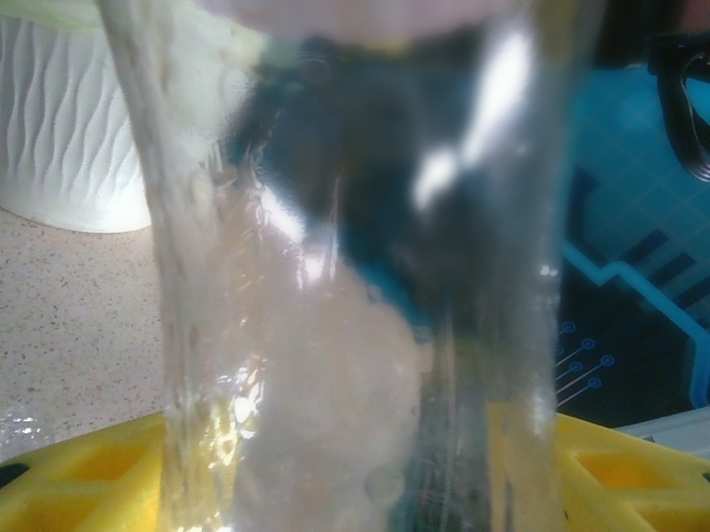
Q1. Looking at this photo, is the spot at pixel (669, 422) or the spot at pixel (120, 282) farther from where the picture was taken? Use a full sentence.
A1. When the spot at pixel (669, 422) and the spot at pixel (120, 282) are compared by camera distance, the farther is the spot at pixel (669, 422).

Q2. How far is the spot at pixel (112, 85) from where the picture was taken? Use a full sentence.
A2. As far as I can tell, the spot at pixel (112, 85) is 31.5 cm from the camera.

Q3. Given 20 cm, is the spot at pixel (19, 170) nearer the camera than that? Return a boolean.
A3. False

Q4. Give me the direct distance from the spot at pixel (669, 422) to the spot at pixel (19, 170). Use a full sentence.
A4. Taking depth into account, the spot at pixel (669, 422) and the spot at pixel (19, 170) are 74.8 cm apart.

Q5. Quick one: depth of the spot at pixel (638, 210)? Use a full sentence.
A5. As far as I can tell, the spot at pixel (638, 210) is 47.9 cm from the camera.

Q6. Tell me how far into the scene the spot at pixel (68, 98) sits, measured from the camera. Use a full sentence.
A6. Relative to the camera, the spot at pixel (68, 98) sits at a depth of 31.4 cm.

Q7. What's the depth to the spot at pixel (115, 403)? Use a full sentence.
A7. The estimated depth of the spot at pixel (115, 403) from the camera is 33.0 cm.

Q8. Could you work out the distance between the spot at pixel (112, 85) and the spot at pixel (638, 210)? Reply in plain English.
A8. Straight-line distance, the spot at pixel (112, 85) to the spot at pixel (638, 210): 52.7 cm.

